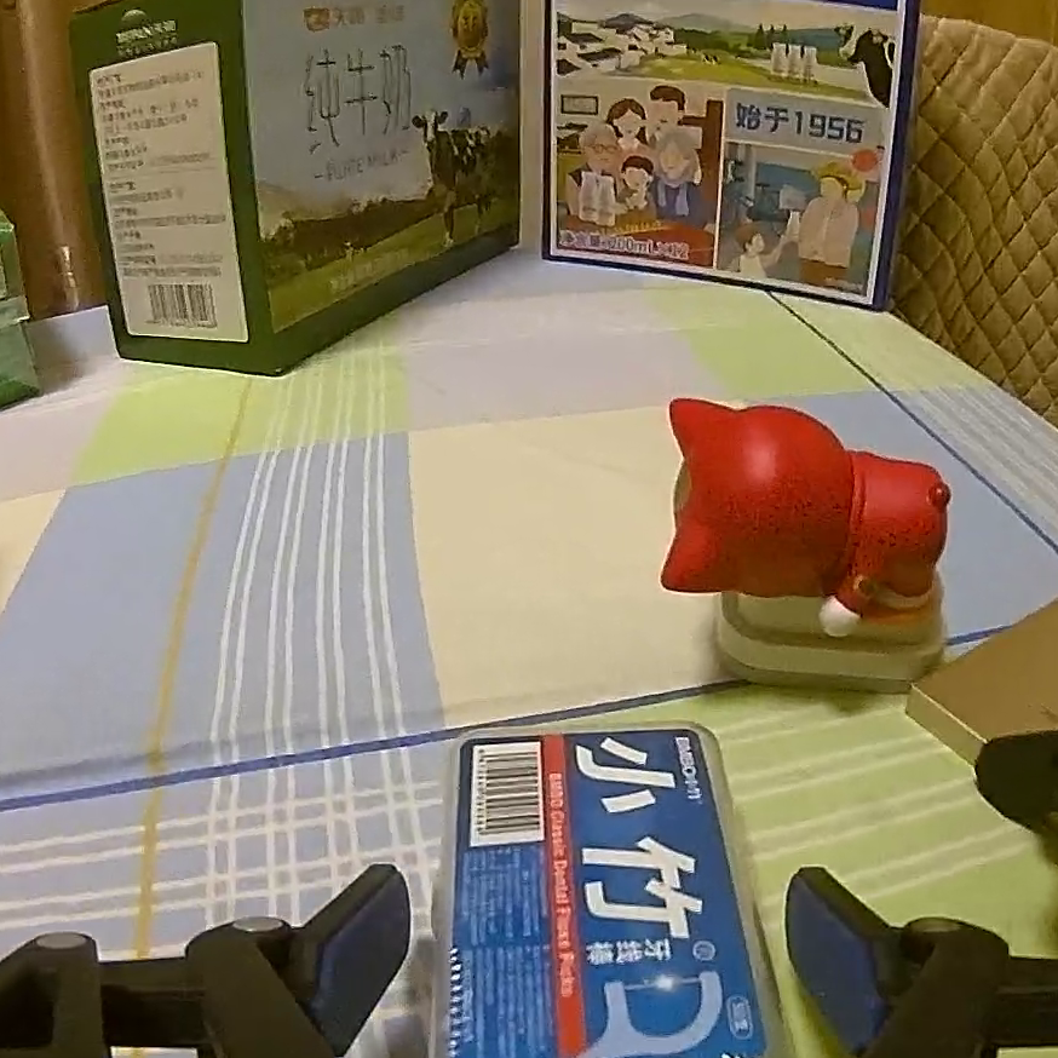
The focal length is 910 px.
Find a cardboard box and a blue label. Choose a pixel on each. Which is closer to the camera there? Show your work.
Cardboard box: at (298, 136), depth ≈ 35.3 cm
Blue label: at (601, 950), depth ≈ 12.9 cm
Compare the depths: 12.9 < 35.3
Closer: blue label
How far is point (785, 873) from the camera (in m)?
0.191
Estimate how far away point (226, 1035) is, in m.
0.075
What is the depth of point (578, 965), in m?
0.127
